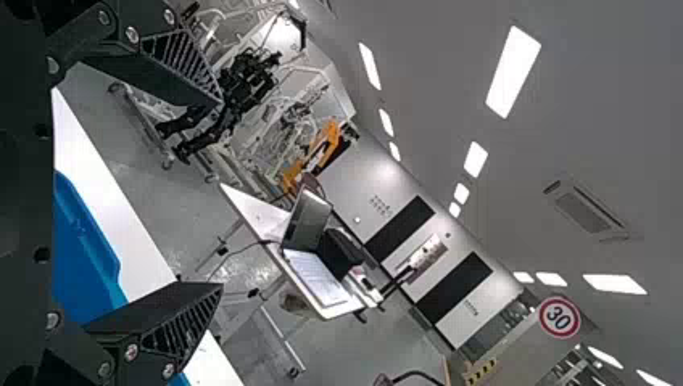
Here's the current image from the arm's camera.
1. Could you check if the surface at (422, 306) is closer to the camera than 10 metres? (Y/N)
Y
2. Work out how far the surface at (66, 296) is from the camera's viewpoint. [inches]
about 10.5 inches
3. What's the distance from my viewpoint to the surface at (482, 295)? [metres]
about 8.365 metres
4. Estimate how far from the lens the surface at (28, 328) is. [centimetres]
about 7.8 centimetres
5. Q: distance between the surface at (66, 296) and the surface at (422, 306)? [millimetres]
about 8752 millimetres
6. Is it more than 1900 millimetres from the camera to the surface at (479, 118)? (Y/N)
Y
